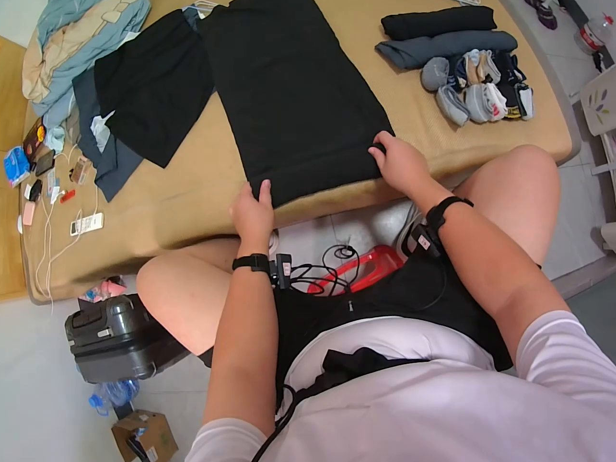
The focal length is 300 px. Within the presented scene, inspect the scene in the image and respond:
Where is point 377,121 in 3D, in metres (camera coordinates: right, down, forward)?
(0.144, -0.236, 0.583)

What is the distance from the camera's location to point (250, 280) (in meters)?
0.48

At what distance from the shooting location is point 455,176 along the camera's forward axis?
1.886 ft

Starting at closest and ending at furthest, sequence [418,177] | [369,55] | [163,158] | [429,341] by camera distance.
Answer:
[429,341], [418,177], [369,55], [163,158]

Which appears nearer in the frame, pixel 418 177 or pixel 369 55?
pixel 418 177

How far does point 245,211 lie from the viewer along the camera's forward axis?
55.5 cm

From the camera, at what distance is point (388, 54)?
0.56 meters

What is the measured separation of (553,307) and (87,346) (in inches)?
36.89

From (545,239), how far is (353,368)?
1.277 feet

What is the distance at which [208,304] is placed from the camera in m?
0.50

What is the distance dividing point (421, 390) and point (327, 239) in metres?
0.76

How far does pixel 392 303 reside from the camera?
0.47 m

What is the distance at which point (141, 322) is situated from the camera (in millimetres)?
597

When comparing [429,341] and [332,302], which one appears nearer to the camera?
[429,341]

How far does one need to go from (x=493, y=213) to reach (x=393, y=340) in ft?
0.85

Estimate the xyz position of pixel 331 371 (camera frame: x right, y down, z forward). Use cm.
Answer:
(3.0, 19.1, 36.8)

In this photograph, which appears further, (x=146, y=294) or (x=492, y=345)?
(x=146, y=294)

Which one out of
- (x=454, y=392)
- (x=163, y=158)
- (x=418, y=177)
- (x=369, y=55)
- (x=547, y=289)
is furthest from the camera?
(x=163, y=158)

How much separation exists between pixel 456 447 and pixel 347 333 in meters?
0.23

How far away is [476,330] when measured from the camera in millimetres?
389

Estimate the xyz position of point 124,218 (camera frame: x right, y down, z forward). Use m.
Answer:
(-0.485, -0.044, 0.667)

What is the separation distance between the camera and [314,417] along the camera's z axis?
27.1cm

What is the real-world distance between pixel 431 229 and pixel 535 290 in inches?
8.12
